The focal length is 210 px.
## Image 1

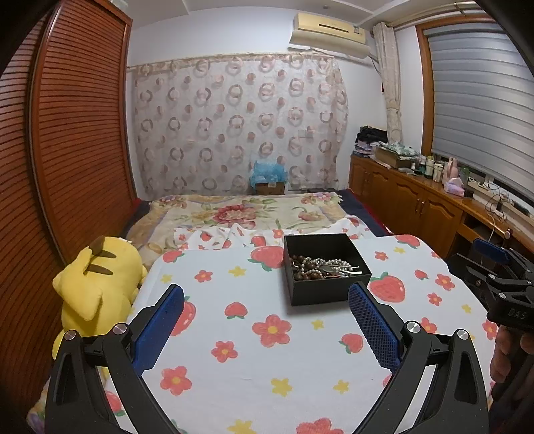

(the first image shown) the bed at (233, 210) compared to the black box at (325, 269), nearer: black box
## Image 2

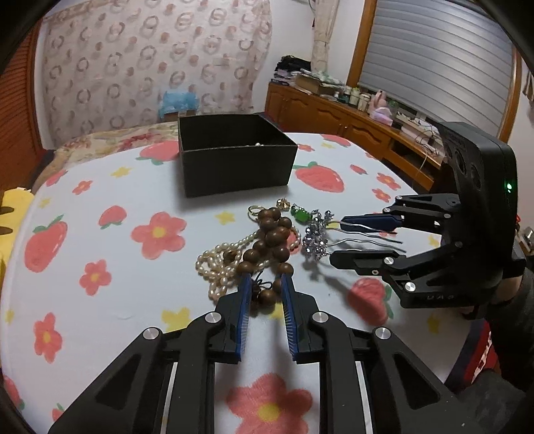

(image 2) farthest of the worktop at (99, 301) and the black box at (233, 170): black box
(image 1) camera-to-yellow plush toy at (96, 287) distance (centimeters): 39.6
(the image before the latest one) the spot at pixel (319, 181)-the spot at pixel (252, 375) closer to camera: spot at pixel (252, 375)
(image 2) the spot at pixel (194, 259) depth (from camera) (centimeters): 16.1
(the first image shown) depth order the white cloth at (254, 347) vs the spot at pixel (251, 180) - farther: spot at pixel (251, 180)
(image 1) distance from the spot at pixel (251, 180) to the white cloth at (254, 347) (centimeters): 197.5
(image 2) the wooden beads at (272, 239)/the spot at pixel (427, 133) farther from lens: spot at pixel (427, 133)
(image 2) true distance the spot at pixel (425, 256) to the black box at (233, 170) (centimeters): 19.4
